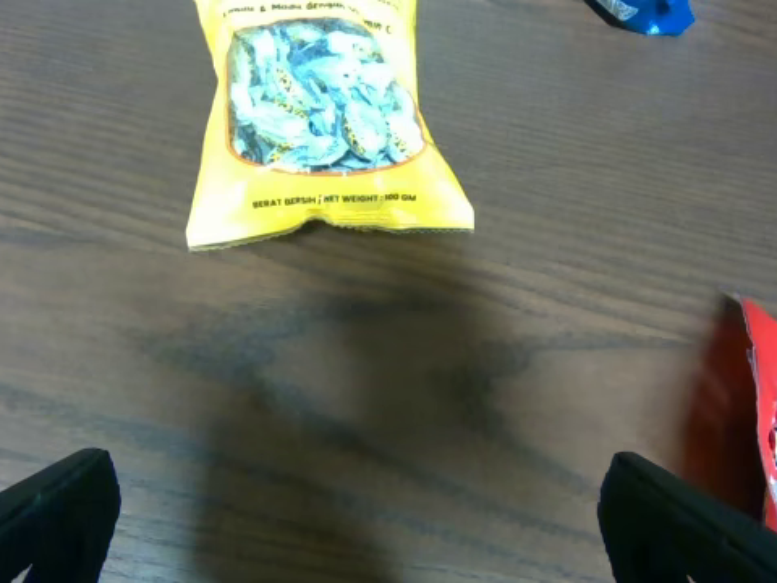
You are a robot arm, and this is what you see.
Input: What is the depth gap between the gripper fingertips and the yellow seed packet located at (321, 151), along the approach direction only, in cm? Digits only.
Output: 13.7
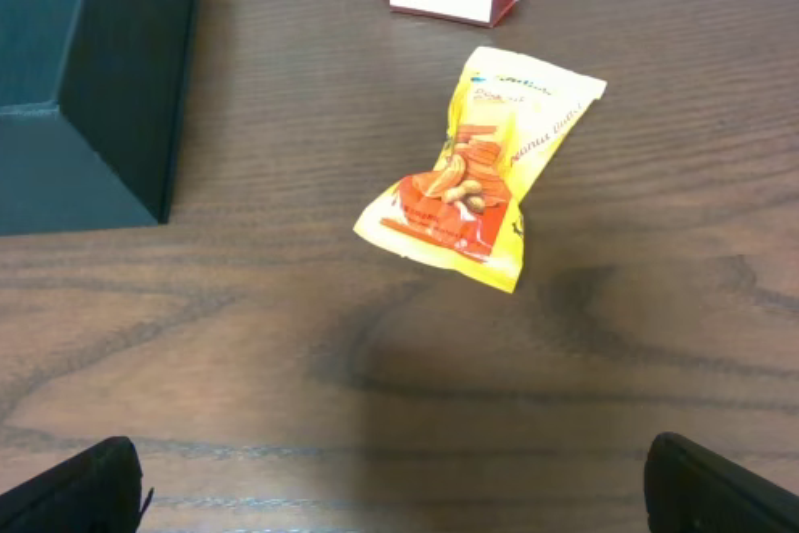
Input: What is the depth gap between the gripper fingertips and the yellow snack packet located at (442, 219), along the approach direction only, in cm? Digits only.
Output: 11.7
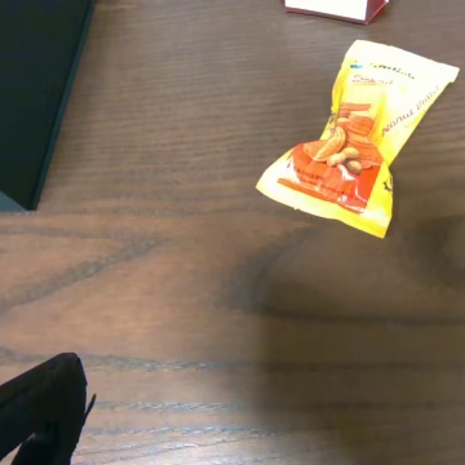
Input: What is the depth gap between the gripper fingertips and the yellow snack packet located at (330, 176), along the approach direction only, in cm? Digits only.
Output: 11.8
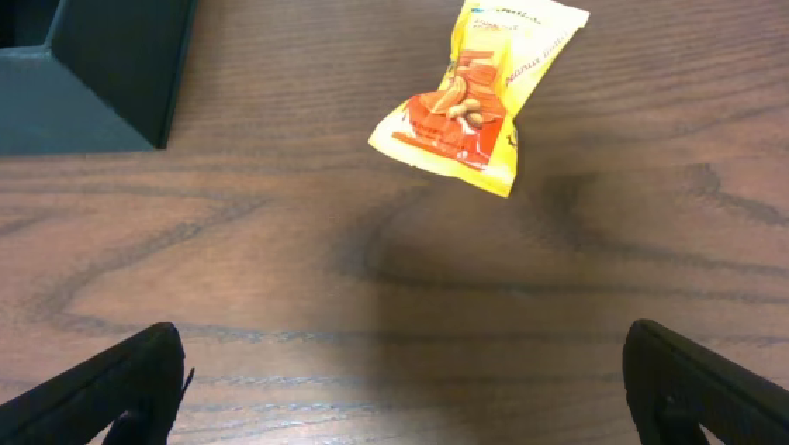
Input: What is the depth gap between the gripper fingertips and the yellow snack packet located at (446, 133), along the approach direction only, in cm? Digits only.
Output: 11.7
